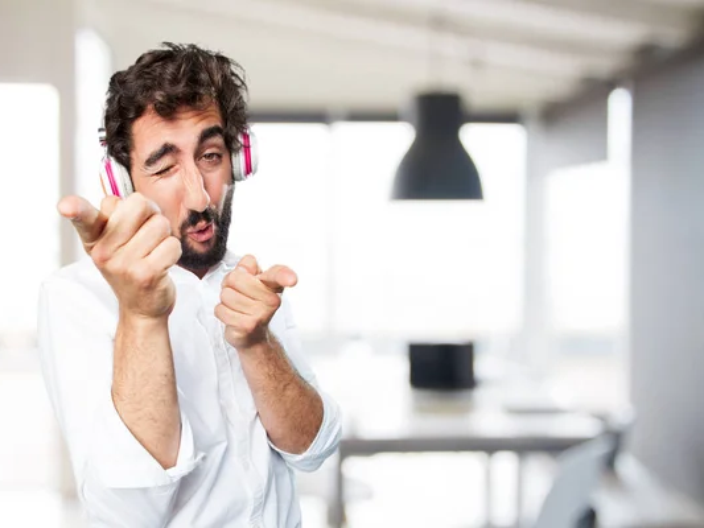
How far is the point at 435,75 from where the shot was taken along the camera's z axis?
824 centimetres

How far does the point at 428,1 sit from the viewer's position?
5830mm

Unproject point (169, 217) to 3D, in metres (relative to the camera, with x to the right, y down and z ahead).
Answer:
(-0.25, -0.07, 1.28)

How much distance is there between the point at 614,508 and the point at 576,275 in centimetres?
538

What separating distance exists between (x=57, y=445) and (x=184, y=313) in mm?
4862

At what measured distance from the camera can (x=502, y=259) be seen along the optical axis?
10.5 metres

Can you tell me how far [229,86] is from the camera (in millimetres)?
1378

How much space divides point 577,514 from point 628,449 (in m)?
3.98

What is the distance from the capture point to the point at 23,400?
995 centimetres

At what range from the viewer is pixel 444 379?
4900 mm

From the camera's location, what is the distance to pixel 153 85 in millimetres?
1311

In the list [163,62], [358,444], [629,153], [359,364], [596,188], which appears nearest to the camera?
[163,62]

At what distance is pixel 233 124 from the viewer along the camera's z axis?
1.40 m

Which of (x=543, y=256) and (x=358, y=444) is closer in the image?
(x=358, y=444)

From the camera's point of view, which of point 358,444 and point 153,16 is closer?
point 358,444

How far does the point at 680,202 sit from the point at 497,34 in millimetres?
1772

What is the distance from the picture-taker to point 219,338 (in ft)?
4.64

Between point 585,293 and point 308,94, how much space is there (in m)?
11.5

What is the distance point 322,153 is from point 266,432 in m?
8.19

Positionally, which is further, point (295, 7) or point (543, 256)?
point (543, 256)

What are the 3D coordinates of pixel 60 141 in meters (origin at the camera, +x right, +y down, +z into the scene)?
(-1.80, -0.75, 5.65)

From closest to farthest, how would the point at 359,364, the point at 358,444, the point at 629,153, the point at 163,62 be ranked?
the point at 163,62, the point at 358,444, the point at 359,364, the point at 629,153

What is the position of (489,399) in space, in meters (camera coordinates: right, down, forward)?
(0.69, 0.68, 4.63)
